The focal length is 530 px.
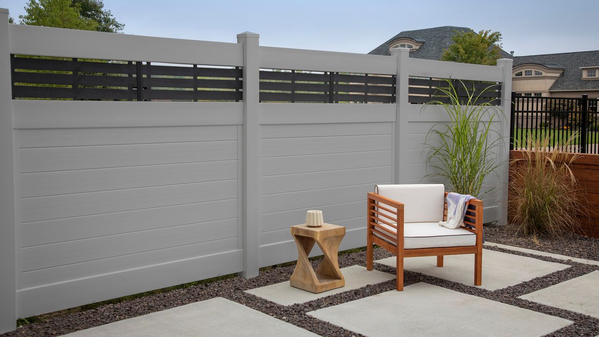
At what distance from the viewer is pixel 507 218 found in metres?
6.66

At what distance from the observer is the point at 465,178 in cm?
570

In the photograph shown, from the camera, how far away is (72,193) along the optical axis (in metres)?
3.47

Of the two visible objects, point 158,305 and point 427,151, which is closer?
point 158,305

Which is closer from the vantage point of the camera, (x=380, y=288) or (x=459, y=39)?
(x=380, y=288)

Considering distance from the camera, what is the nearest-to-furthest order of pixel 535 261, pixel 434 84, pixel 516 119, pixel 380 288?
pixel 380 288 < pixel 535 261 < pixel 434 84 < pixel 516 119

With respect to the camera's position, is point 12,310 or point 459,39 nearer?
point 12,310

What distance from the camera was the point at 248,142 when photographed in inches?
167

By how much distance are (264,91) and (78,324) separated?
87.7 inches

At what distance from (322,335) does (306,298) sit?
690 mm

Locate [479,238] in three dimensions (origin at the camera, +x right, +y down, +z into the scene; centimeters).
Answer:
(139, 54, 411)

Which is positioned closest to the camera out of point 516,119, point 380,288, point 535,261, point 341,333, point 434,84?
point 341,333

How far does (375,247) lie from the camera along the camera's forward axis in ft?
17.8

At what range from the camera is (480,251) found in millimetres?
4129

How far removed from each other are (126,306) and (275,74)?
218 cm

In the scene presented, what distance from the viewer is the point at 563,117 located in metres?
7.06

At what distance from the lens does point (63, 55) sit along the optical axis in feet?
11.0

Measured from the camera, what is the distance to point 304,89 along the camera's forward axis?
4.69 meters

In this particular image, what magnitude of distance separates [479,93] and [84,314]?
15.9 feet

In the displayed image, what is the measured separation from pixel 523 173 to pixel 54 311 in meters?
5.07

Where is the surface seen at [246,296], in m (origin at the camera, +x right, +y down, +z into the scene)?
(-0.39, 0.93, 3.90)

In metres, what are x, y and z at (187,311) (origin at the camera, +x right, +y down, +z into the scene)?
(-0.75, 0.95, 3.55)

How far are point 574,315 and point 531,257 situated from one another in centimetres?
165
